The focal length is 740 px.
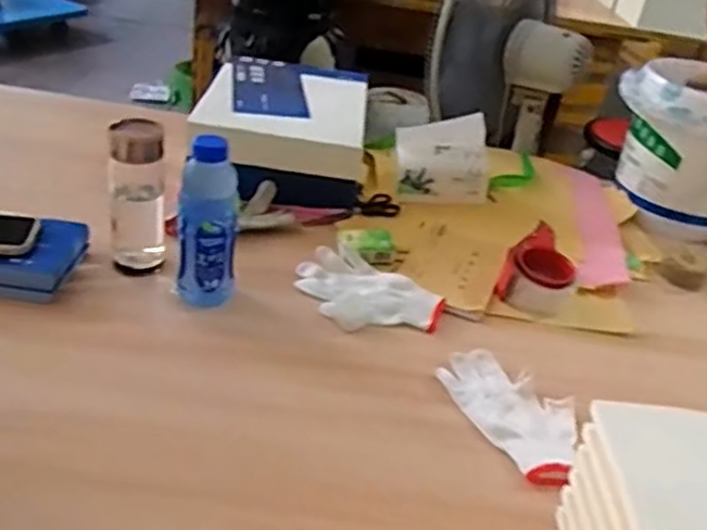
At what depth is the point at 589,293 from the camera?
1002mm

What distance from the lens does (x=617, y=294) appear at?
3.335 feet

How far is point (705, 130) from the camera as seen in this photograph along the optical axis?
109.9cm

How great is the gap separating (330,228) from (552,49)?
586 millimetres

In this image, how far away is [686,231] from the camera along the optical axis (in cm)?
118.7

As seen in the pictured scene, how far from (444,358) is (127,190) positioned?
1.394 feet

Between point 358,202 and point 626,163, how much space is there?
0.466m

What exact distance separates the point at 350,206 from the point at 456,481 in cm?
51.1

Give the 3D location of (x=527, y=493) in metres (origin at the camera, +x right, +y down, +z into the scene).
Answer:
(0.164, 0.216, 0.696)

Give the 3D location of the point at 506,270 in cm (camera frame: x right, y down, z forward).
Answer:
(20.2, 0.8, 97.5)

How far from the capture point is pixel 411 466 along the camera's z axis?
0.710m

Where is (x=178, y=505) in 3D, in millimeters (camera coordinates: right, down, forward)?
(-149, 205, 630)

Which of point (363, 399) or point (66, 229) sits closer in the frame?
point (363, 399)

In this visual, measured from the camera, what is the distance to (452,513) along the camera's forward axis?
0.669m

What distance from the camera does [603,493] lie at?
0.573m

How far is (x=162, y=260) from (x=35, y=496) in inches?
14.18

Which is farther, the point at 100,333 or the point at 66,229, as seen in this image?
the point at 66,229

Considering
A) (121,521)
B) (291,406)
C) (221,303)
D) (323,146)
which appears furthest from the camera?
(323,146)

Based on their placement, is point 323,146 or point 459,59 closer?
point 323,146

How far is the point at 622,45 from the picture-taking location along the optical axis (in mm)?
2483

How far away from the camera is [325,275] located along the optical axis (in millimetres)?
941

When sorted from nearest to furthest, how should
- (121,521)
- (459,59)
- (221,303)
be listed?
(121,521) < (221,303) < (459,59)

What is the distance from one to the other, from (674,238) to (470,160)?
1.198 feet
